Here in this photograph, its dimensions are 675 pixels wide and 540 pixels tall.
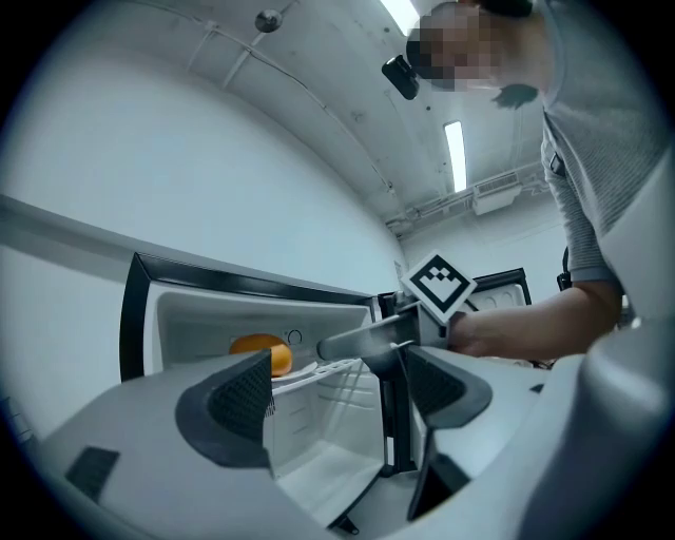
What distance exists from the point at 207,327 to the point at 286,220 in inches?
37.46

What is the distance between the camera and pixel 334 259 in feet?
4.598

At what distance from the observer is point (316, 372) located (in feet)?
0.770

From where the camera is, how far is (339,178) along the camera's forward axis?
200.1 cm

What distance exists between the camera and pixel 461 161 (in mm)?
1437

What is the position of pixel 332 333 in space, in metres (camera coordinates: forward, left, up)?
(0.400, 0.012, -0.170)

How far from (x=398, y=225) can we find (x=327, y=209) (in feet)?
6.844

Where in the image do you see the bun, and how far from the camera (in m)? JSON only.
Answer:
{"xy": [282, 360], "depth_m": 0.197}

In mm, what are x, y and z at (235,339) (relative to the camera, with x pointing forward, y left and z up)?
(292, 218, -150)

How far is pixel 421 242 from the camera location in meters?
3.227

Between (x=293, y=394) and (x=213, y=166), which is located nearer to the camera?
(x=293, y=394)

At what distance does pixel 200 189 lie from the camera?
2.103 feet

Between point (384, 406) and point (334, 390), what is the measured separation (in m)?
0.135

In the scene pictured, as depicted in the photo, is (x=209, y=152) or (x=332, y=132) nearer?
(x=209, y=152)

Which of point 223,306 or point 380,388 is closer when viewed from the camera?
point 223,306

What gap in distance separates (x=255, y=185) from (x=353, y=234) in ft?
3.845

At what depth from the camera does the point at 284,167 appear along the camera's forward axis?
1204 mm

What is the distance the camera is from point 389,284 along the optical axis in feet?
7.442
